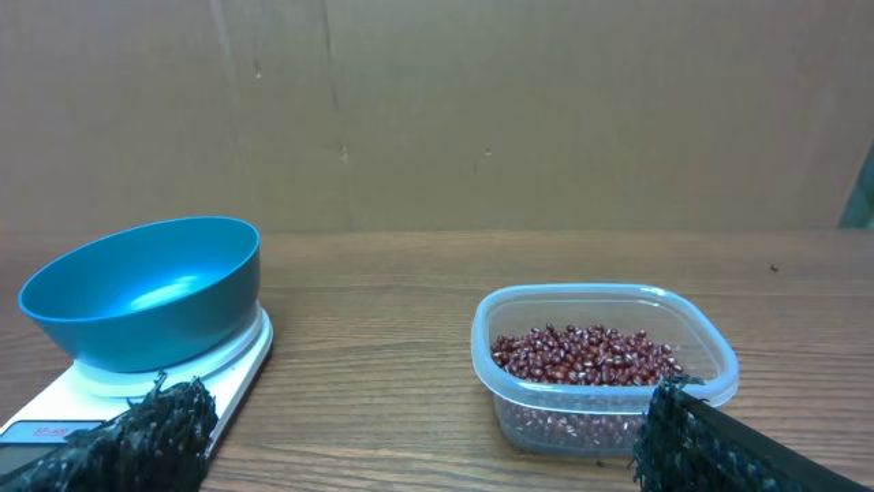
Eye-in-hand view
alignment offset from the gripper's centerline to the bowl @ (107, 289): Left: 290 mm, down: 127 mm.
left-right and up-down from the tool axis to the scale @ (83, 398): Left: 261 mm, down: 169 mm.
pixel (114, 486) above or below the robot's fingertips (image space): Below.
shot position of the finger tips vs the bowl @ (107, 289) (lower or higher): Lower.
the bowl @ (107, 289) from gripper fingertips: 411 mm.
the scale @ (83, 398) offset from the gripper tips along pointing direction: 176 mm.
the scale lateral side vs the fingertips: Left.
